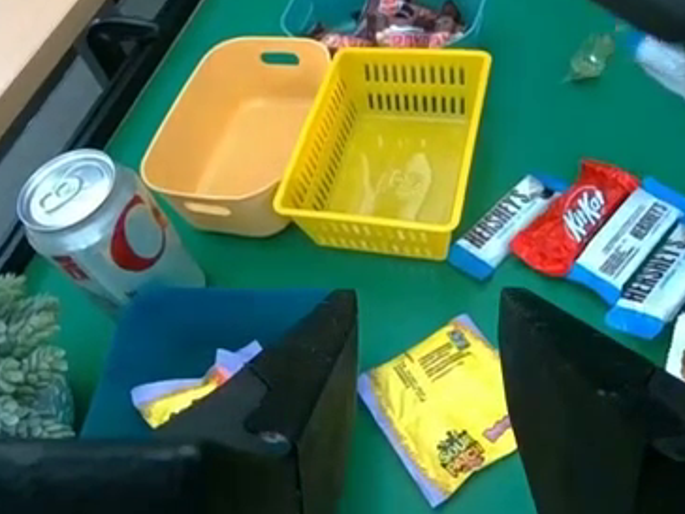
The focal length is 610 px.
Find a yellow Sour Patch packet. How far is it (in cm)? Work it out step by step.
Pixel: (430, 392)
Endpoints: (413, 349), (485, 463)
Size in the image = √((485 - 413)² + (463 - 349)²) = 135 px
Physical size ≈ 7.1 cm
Distance = focal length × physical size / size in the image = 610 × 7.1 / 135 = 32.1 cm
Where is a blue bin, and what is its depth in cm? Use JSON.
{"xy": [326, 4], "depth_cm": 52.5}
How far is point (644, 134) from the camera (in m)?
0.423
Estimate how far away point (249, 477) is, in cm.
4.5
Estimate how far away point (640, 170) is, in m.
0.406
